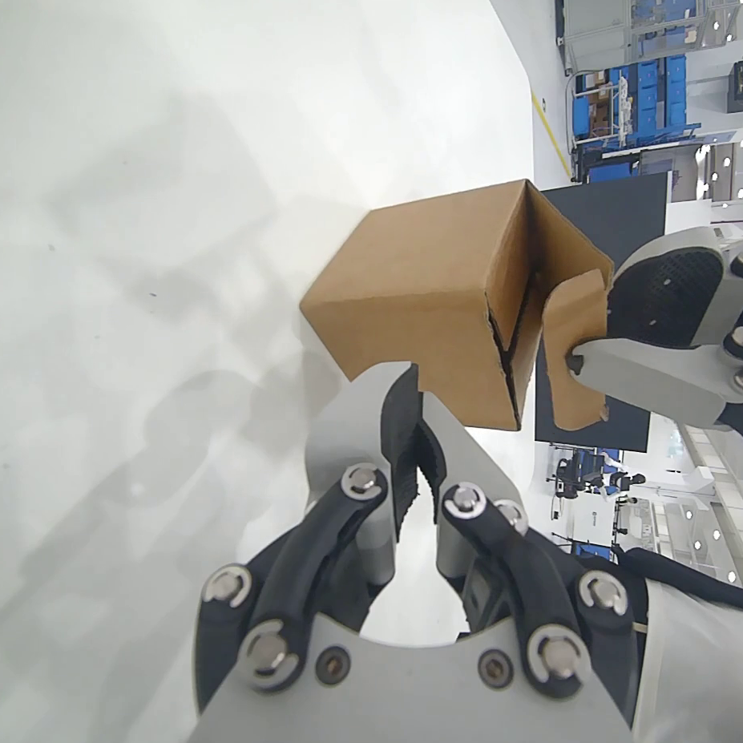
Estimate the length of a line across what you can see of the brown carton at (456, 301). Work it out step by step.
Physical span ≈ 12.0 cm
Edges: (305, 294), (606, 309)
Span in the image = √((606 - 305)² + (309 - 294)²) = 301 px
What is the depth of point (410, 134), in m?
0.243
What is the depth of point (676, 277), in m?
0.137
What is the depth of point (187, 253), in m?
0.121
